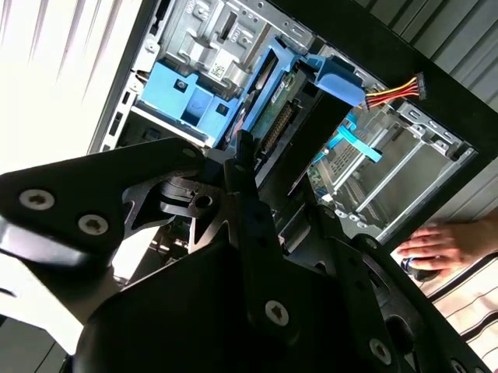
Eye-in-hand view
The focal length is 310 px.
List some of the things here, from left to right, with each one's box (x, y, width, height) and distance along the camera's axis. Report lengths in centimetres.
1. blue plastic drive bracket: [141, 63, 96, 78], 27.8 cm
2. blue plastic drive bracket: [307, 55, 59, 51], 12.0 cm
3. blue cable: [312, 113, 70, 51], 29.8 cm
4. multicolored wire connector: [366, 73, 60, 36], 26.1 cm

